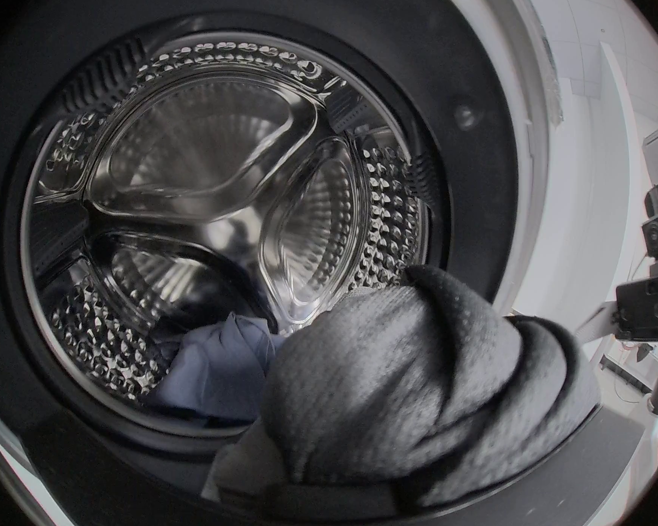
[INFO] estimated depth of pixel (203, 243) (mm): 262
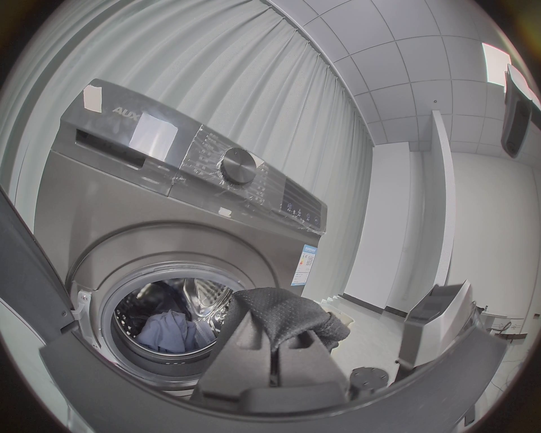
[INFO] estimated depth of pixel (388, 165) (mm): 2124
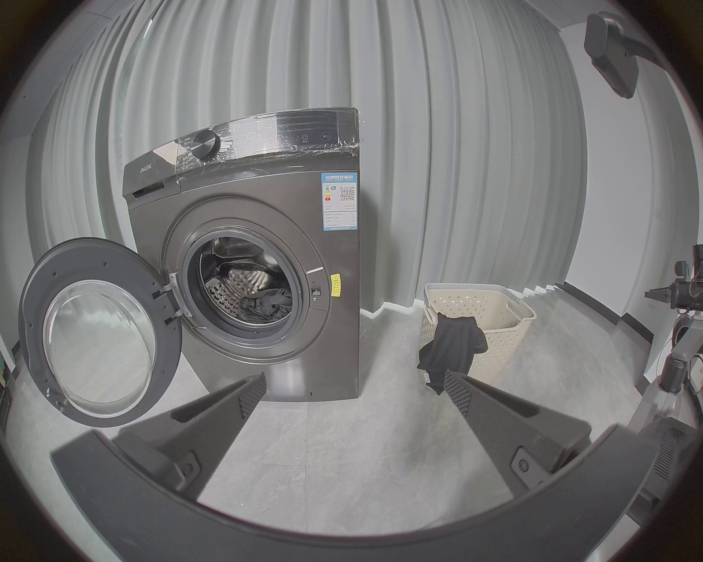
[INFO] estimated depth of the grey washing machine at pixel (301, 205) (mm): 339
